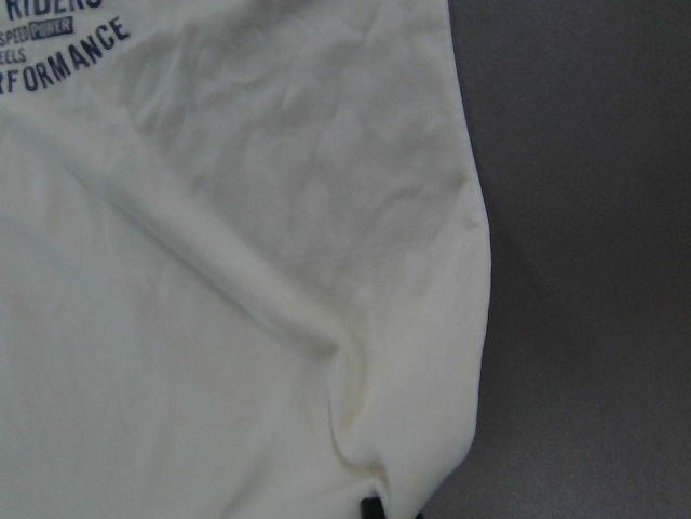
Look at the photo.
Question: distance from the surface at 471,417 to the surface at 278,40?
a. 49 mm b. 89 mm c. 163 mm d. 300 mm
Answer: c

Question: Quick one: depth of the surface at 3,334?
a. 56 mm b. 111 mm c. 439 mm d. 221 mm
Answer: d

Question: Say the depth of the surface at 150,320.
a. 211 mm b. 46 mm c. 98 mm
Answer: a

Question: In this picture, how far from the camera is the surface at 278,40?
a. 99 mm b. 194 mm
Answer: b

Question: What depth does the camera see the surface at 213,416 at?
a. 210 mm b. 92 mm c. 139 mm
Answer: a

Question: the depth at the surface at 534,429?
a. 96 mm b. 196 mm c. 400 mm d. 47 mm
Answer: b

